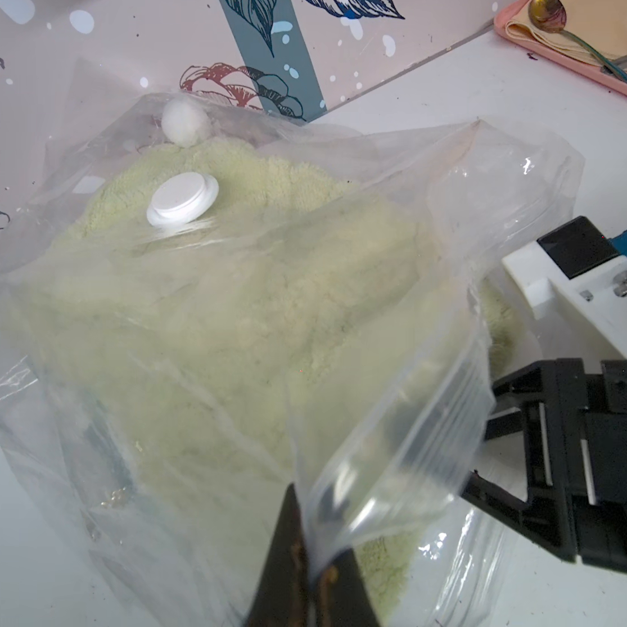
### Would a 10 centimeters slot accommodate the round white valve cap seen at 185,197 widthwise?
yes

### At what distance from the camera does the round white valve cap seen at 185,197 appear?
27.8 centimeters.

